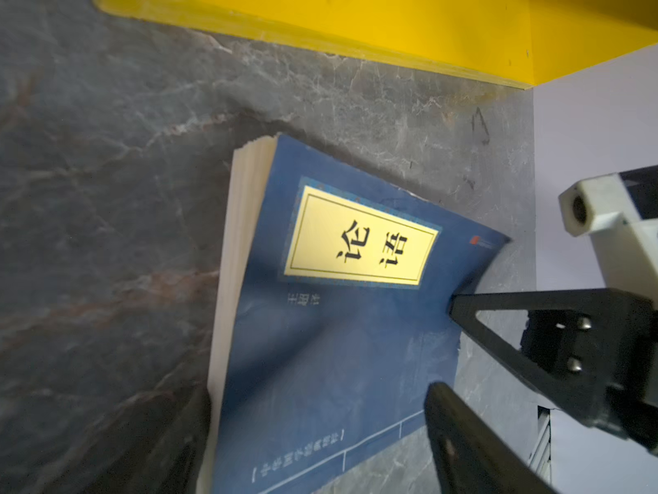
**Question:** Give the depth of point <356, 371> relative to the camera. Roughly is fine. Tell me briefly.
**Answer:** Somewhere near 14 centimeters.

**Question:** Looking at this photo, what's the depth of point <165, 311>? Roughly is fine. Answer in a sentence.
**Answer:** The depth is 9 centimeters.

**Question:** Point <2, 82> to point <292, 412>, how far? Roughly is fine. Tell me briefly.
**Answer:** About 13 centimeters.

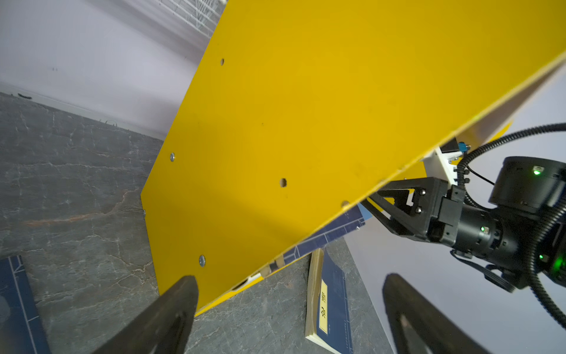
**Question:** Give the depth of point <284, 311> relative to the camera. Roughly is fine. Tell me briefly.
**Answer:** Somewhere near 39 centimeters.

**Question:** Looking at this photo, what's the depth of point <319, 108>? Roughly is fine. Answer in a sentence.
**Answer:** The depth is 12 centimeters.

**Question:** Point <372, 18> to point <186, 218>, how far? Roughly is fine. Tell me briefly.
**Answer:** About 24 centimeters.

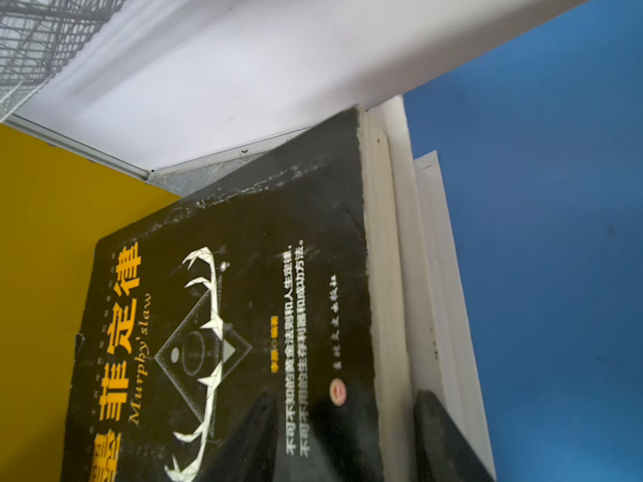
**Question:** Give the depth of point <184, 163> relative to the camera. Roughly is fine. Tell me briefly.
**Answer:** Somewhere near 68 centimeters.

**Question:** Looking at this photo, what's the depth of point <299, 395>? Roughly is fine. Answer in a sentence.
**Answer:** The depth is 10 centimeters.

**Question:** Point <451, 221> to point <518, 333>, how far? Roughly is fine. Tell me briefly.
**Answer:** About 5 centimeters.

